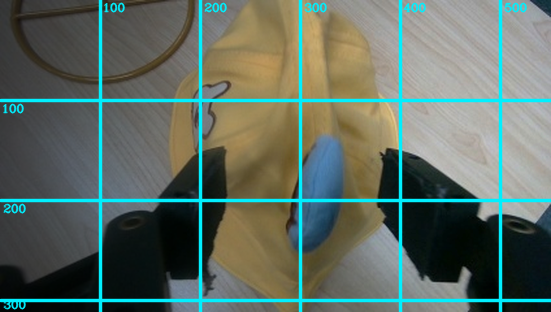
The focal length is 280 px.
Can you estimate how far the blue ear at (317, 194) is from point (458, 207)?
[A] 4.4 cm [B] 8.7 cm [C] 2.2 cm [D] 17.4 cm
[A]

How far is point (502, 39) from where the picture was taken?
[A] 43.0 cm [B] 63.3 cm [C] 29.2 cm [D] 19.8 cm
[C]

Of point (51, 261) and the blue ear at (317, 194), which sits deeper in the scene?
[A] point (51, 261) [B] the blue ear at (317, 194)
[A]

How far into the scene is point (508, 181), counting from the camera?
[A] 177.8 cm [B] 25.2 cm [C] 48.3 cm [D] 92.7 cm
[B]

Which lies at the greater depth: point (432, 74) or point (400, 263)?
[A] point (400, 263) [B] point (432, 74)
[B]

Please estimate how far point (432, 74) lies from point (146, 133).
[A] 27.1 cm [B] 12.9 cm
[A]

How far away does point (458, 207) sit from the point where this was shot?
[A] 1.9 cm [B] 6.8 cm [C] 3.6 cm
[B]

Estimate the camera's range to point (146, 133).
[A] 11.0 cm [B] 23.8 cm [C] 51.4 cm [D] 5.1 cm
[B]

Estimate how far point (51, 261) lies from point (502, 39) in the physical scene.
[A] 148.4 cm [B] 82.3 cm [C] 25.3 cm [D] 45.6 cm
[D]

